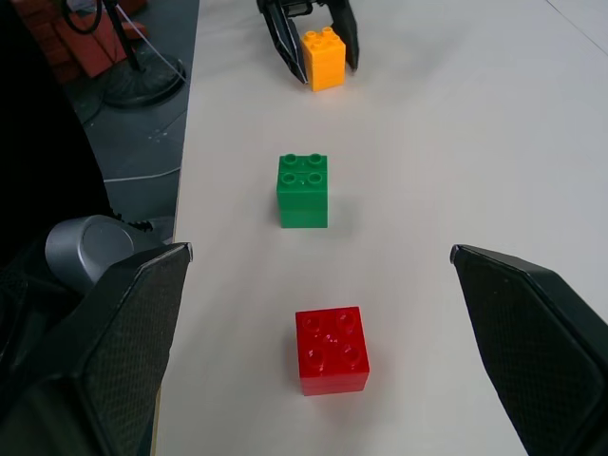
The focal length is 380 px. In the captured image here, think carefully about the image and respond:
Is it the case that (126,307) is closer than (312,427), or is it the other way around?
(126,307)

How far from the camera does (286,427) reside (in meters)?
0.179

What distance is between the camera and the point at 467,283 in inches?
3.74

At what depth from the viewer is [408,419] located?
0.175 metres

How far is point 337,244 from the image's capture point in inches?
9.53

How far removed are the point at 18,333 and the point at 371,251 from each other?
284mm

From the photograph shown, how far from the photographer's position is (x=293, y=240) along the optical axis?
0.247m

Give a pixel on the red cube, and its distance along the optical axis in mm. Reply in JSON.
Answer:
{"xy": [331, 351], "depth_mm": 168}

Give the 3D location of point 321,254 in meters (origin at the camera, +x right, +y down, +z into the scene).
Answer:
(0.014, 0.017, 0.239)

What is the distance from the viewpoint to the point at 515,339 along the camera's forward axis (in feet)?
0.243

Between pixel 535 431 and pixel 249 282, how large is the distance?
17.7 centimetres

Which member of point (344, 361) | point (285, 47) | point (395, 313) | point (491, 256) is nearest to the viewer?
point (491, 256)

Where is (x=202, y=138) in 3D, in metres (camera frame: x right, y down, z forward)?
(-0.082, -0.076, 0.320)

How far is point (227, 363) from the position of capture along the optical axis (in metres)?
0.198

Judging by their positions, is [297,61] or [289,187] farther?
[297,61]

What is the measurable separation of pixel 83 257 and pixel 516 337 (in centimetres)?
39.5

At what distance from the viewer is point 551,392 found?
0.064 m

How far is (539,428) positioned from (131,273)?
0.081 metres
